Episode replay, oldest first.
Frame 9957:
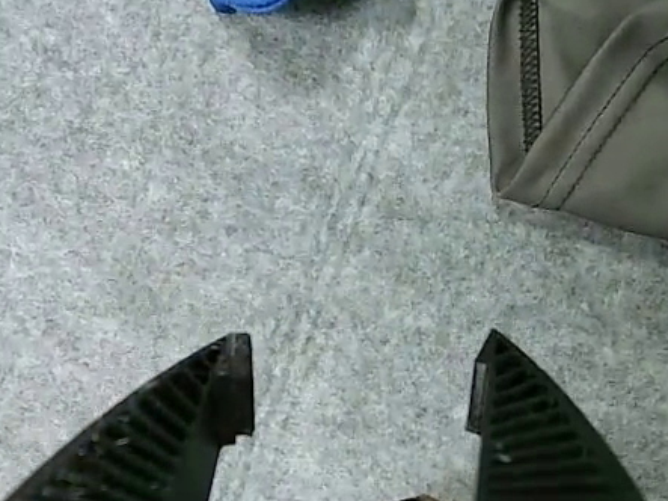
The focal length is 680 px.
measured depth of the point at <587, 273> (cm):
24.7
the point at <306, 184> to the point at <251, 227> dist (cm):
2.7
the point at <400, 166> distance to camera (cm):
25.5
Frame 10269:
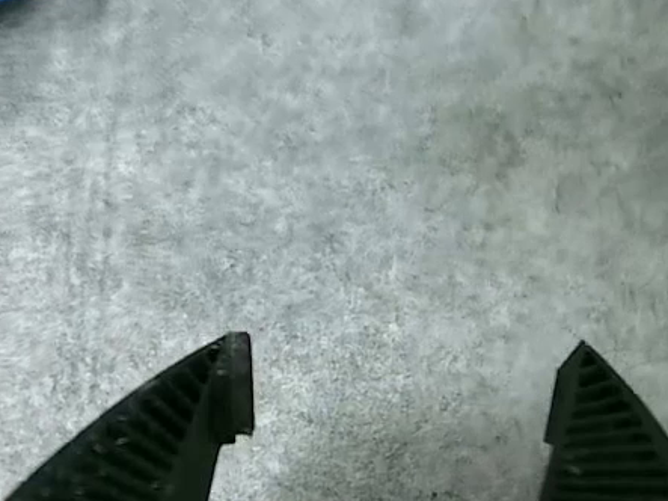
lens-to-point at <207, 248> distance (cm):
22.8
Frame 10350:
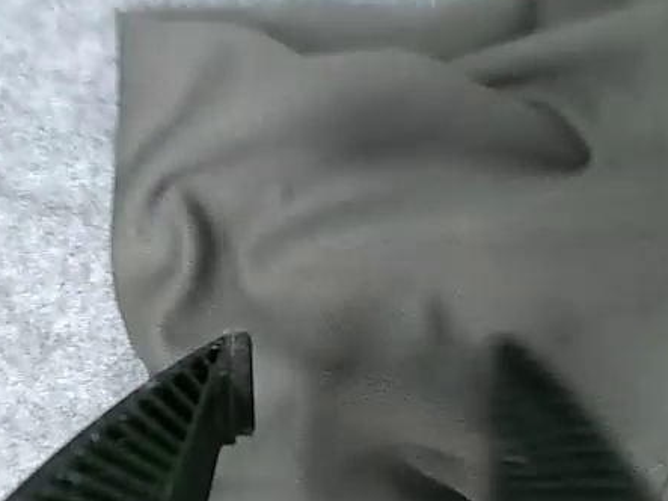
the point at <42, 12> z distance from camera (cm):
17.0
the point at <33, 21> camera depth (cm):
17.1
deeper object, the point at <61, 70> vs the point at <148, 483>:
point at <61, 70>
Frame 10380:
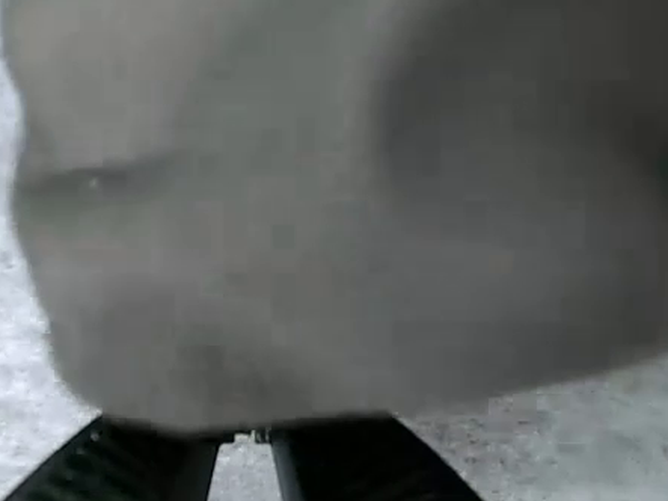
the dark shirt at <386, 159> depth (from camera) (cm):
11.1
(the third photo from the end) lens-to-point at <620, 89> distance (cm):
22.7
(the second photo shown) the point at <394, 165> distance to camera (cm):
22.6
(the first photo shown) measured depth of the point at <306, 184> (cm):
25.9
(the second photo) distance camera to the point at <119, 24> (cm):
20.9
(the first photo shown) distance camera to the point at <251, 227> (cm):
26.3
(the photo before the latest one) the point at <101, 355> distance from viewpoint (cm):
20.3
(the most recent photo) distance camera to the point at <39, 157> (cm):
11.2
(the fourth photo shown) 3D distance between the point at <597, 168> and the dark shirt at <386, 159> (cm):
3.4
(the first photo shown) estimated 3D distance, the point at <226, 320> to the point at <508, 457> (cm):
18.2
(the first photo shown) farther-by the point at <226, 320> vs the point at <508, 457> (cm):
16.9
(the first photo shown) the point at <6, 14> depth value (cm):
27.4
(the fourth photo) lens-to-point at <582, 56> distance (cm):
10.7
